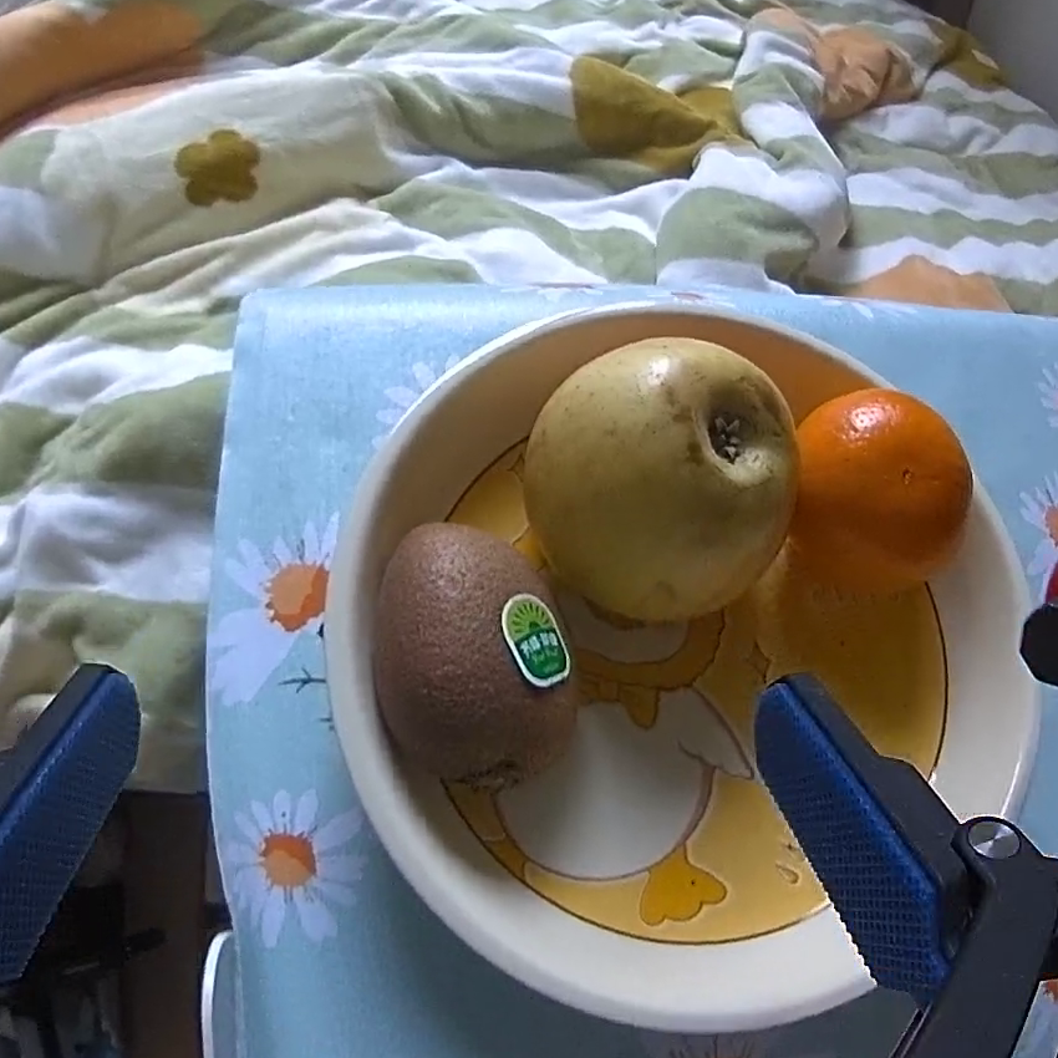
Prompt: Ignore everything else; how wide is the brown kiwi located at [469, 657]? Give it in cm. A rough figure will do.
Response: Side to side, the width of the brown kiwi located at [469, 657] is about 4 centimeters.

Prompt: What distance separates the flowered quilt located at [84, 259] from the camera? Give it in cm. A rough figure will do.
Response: Relative to the camera, the flowered quilt located at [84, 259] sits at a depth of 51 centimeters.

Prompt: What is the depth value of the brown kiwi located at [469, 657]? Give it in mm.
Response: The brown kiwi located at [469, 657] lies at roughly 153 millimeters from the camera.

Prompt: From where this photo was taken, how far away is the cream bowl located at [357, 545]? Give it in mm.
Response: From the viewpoint of this photo, the cream bowl located at [357, 545] is 177 millimeters away.

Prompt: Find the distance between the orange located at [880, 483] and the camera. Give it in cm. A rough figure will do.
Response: The orange located at [880, 483] is at a depth of 17 centimeters.

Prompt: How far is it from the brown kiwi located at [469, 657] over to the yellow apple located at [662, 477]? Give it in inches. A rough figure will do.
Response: The Euclidean distance from the brown kiwi located at [469, 657] to the yellow apple located at [662, 477] measures 2 inches.

